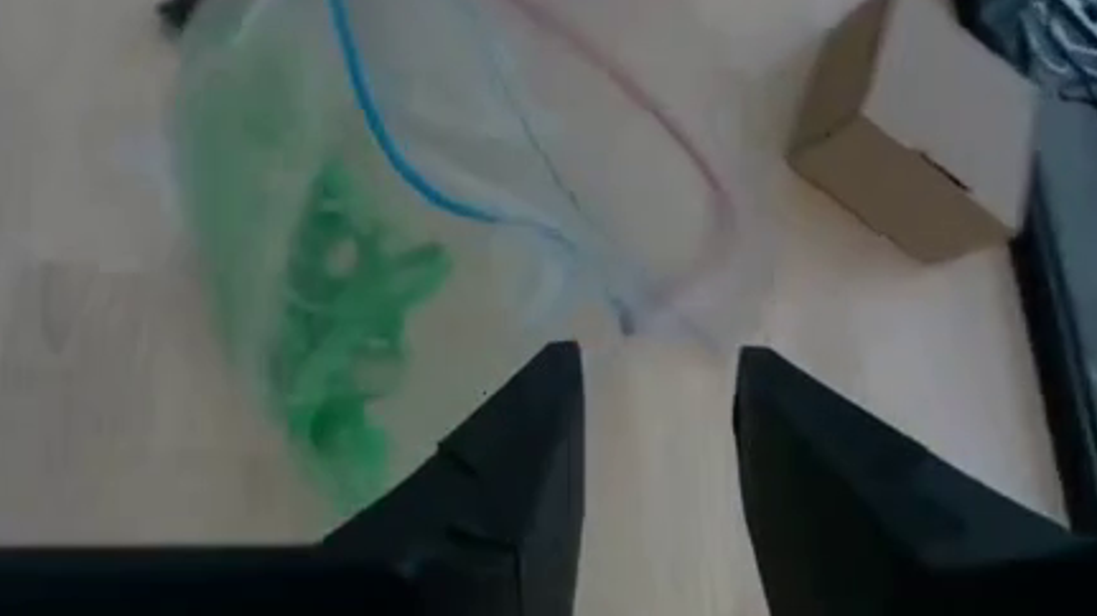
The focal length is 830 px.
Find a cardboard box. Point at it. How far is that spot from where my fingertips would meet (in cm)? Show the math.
Where the fingertips would meet: at (656, 387), depth ≈ 10.9 cm
Cardboard box: at (909, 148), depth ≈ 38.0 cm
Forward = object depth - fingertip depth = 38.0 - 10.9 = 27.1 cm
Right of the fingertips ≈ 14.3 cm
Down from the fingertips ≈ -6.3 cm
Distance = √(forward² + right² + down²) = √(27.1² + 14.3² + (-6.3)²) = 31.3 cm
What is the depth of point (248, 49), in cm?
31.1
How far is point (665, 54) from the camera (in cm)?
40.5
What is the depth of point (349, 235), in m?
0.304
